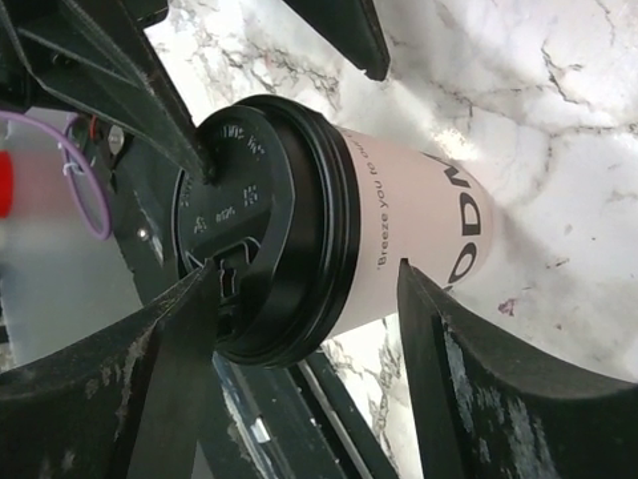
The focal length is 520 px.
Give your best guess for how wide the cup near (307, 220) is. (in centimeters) 10.3 centimeters
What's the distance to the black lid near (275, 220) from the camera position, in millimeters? 146 millimeters
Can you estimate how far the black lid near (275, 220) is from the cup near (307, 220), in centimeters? 0.9 centimeters
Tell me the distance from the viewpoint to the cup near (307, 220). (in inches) 5.7 inches
